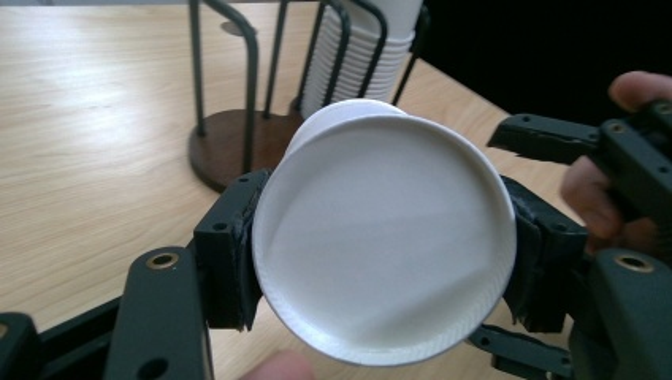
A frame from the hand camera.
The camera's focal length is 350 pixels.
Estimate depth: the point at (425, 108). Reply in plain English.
It's about 45.0 centimetres away.
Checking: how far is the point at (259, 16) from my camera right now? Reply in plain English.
The camera is 52.0 centimetres from the point at (259, 16).
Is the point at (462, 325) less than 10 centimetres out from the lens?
Yes.
